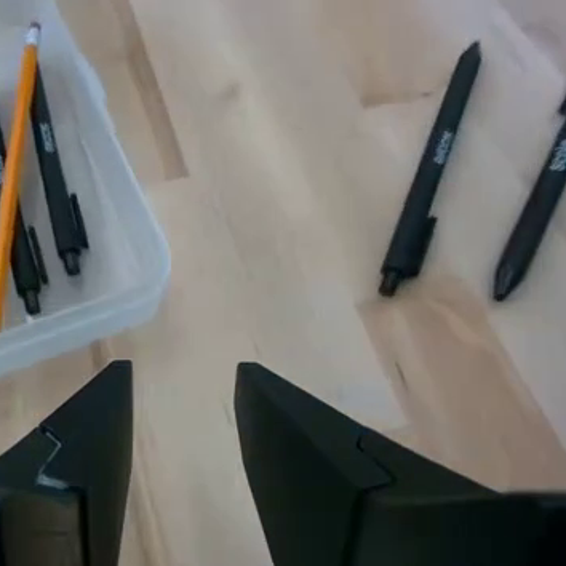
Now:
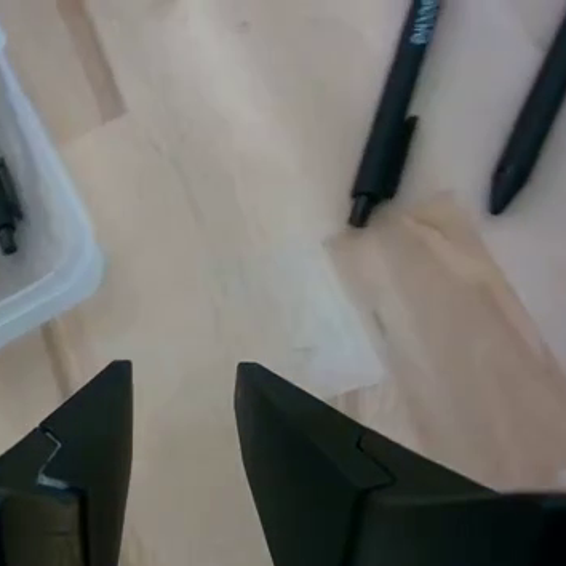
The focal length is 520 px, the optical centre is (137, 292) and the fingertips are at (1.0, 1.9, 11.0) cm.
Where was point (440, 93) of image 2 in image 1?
[453, 202]
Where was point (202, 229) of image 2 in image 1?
[251, 281]
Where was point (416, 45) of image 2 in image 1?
[437, 164]
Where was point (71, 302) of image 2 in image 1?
[128, 325]
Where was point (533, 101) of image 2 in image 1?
[523, 222]
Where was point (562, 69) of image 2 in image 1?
[546, 201]
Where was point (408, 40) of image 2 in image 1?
[431, 159]
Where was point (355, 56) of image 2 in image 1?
[384, 166]
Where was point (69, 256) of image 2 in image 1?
[131, 284]
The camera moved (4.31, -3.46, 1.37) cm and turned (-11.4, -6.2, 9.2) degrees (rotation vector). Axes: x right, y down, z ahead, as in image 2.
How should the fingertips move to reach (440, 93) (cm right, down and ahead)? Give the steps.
Match in image 1: (453, 202)
Lens distortion: small
Without the rotation = (453, 202) rotated by (11.4, 6.2, -9.2) degrees = (531, 15)
Disparity in x = 531 - 440 = 91 px
Pixels from centre = 531 - 137 = 394 px
Depth = (focal length * move right - pixels from centre * move ahead) / disparity = (520 * 4.31 - 394 * 1.37) / 91 = (2241.2 - 539.78) / 91 = 1701.42 / 91 = 18.7 cm
Right of the camera: about 11.0 cm
Down from the camera: about -7.3 cm
Offset = (right, down, depth) - fingertips = (11.0, -7.3, 18.7) - (1.0, 1.9, 11.0) = (10.0, -9.2, 7.7) cm
Is that point where the fingertips would close? no
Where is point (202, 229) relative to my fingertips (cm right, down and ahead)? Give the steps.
Match in image 1: (251, 281)
Lens distortion: small
Without the rotation = (251, 281) rotated by (11.4, 6.2, -9.2) degrees = (304, 150)
Disparity in x = 304 - 202 = 102 px
Pixels from centre = 304 - 137 = 167 px
Depth = (focal length * move right - pixels from centre * move ahead) / disparity = (520 * 4.31 - 167 * 1.37) / 102 = (2241.2 - 228.79) / 102 = 2012.41 / 102 = 19.7 cm
Right of the camera = (x - centre x) * depth / focal length = (202 - 137) * 19.7 / 520 = 2.5 cm
Down from the camera = (y - centre y) * depth / focal length = (229 - 292) * 19.7 / 520 = -2.4 cm
Offset = (right, down, depth) - fingertips = (2.5, -2.4, 19.7) - (1.0, 1.9, 11.0) = (1.5, -4.3, 8.7) cm
Is that point where the fingertips would close? no
